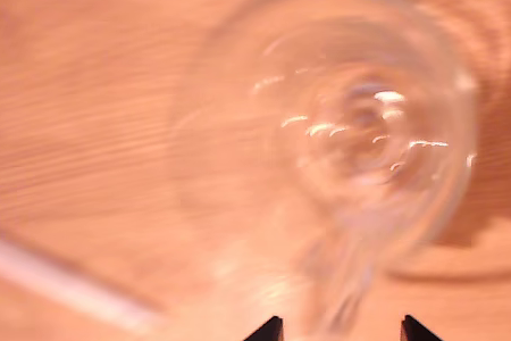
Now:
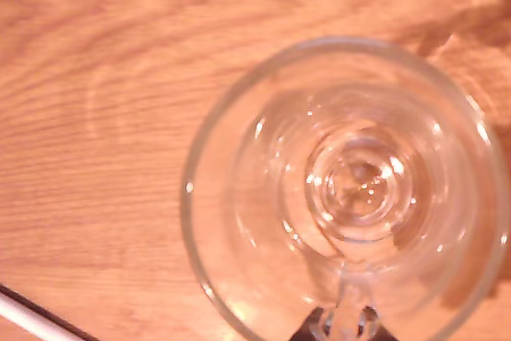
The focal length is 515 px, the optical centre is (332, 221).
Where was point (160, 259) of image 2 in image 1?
[168, 200]
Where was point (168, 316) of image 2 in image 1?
[181, 254]
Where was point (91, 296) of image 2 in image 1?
[106, 241]
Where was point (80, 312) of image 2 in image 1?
[97, 258]
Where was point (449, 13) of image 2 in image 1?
out of view
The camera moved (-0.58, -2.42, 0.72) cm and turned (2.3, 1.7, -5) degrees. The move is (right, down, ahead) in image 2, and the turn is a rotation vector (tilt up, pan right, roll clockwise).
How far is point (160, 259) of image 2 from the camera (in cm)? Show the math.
In image 1: (168, 200)
Lens distortion: small
Corrected for the turn = (168, 200) rotated by (-2.3, -1.7, 5) degrees = (153, 206)
Parallax in y = 206 − 259 = -53 px
Pixels from centre = 206 − 221 = -15 px
Depth = (focal length × move down − pixels from centre × move ahead) / parallax = (515 × (-2.42) − (-15) × 0.72) / (-53) = (-1246.3 − (-10.8)) / (-53) = -1235.5 / (-53) = 23.3 cm
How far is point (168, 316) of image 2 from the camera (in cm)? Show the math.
In image 1: (181, 254)
Lens distortion: small
Corrected for the turn = (181, 254) rotated by (-2.3, -1.7, 5) degrees = (161, 261)
Parallax in y = 261 − 316 = -55 px
Pixels from centre = 261 − 221 = 40 px
Depth = (focal length × move down − pixels from centre × move ahead) / parallax = (515 × (-2.42) − 40 × 0.72) / (-55) = (-1246.3 − 28.8) / (-55) = -1275.1 / (-55) = 23.2 cm
